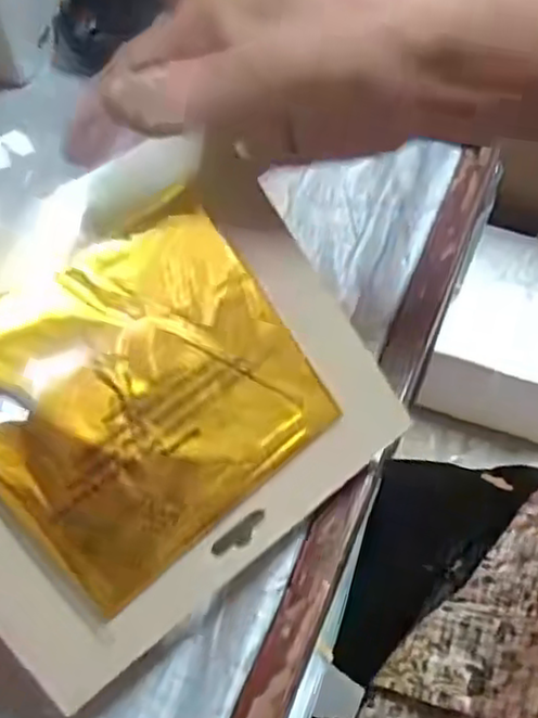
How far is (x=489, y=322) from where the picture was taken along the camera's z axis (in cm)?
108.8

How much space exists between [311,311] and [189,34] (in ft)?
0.391

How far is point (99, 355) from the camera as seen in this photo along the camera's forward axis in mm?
297

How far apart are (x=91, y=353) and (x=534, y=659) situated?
21.3cm

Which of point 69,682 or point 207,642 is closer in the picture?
point 69,682

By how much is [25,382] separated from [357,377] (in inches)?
5.64

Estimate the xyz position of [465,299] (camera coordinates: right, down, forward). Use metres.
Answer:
(0.280, -0.080, 1.107)

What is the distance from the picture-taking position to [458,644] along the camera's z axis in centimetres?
34.4

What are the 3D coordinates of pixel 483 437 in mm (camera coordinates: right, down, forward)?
(331, 124, 1175)

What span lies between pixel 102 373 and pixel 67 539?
0.065 metres

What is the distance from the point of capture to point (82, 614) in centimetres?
29.0

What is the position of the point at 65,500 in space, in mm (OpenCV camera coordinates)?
(-76, 54, 284)

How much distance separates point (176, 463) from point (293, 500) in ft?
0.189

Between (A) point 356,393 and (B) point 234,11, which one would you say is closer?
(B) point 234,11

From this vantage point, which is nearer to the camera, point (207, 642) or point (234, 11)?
point (234, 11)

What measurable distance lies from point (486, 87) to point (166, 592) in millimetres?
235

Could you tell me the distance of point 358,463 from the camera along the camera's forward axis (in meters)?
0.344

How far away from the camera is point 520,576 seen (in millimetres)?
335

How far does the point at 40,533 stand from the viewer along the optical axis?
28.1 centimetres

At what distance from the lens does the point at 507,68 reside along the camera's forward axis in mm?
306

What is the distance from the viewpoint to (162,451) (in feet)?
0.985
